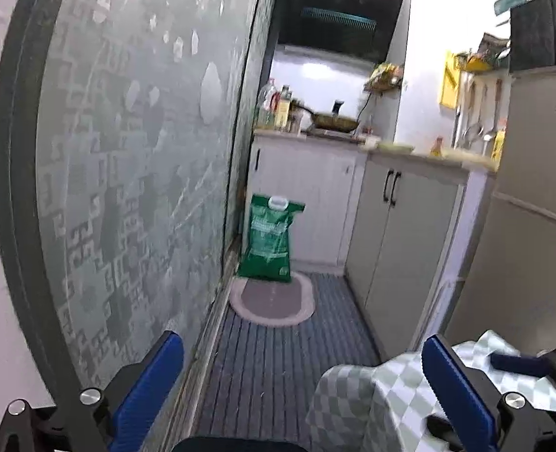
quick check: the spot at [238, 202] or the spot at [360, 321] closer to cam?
the spot at [360, 321]
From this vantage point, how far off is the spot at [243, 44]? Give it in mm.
around 835 millimeters
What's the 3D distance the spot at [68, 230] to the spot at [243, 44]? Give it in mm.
around 858 millimeters
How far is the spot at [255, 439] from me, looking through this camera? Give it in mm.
around 363 millimeters
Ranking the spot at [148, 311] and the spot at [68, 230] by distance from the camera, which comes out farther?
the spot at [148, 311]
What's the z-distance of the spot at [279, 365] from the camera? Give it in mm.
around 904 millimeters
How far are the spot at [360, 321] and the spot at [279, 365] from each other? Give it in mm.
around 471 millimeters
